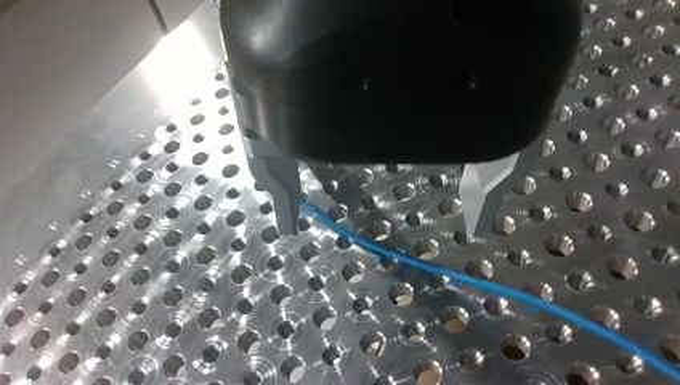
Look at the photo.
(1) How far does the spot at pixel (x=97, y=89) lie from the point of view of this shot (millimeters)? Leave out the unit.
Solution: 295
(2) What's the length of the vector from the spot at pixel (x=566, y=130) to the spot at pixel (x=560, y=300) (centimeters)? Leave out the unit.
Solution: 7.4
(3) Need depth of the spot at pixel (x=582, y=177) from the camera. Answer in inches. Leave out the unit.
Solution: 7.2
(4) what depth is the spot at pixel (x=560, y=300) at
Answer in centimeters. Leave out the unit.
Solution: 15.9
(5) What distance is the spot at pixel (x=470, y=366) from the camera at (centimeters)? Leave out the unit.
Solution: 15.4
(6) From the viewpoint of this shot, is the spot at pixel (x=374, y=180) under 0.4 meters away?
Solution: yes
